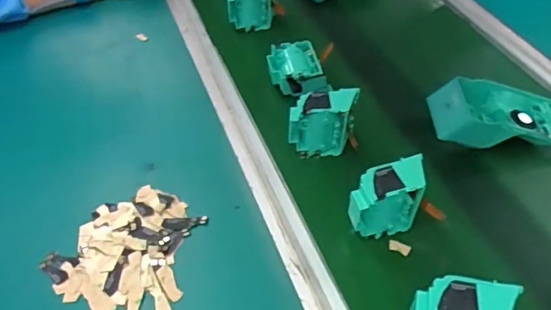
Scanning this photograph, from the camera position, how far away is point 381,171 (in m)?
0.470

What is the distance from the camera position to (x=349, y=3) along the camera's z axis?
0.827 metres

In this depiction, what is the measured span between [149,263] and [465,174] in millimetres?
381

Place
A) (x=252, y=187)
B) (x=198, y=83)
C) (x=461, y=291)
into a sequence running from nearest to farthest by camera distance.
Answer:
(x=461, y=291) < (x=252, y=187) < (x=198, y=83)

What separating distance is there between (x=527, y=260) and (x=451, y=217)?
0.299 feet

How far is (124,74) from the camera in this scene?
0.744 meters

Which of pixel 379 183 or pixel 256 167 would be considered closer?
pixel 379 183

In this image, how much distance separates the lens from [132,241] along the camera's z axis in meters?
0.492

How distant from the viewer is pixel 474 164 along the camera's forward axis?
0.596 m

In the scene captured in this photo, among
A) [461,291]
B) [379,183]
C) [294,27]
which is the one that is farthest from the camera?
[294,27]

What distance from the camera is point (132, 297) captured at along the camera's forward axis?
45.3 centimetres

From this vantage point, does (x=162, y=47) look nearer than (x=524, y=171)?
No

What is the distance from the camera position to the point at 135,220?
1.672ft

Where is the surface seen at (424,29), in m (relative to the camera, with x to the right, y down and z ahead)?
(0.234, -0.197, 0.758)

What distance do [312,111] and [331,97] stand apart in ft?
0.097

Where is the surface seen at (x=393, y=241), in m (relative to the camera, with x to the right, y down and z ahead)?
(0.121, 0.088, 0.496)

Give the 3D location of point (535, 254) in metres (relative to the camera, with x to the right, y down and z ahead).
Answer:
(0.284, 0.109, 0.532)

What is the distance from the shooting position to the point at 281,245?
484 millimetres

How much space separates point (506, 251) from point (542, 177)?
4.51 inches

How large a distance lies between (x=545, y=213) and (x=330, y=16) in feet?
1.469

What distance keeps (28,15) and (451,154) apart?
660mm

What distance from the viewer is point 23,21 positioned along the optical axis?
74.8cm

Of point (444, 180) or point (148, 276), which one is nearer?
point (148, 276)
